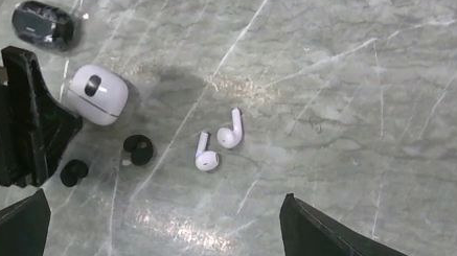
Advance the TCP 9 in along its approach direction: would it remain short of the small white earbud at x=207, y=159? nope
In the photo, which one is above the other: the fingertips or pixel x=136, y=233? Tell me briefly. In the photo, the fingertips are above pixel x=136, y=233.
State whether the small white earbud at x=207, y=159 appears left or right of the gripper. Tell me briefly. The small white earbud at x=207, y=159? right.
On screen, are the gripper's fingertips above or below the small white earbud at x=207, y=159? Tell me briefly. The gripper's fingertips appear below the small white earbud at x=207, y=159 in the frame.
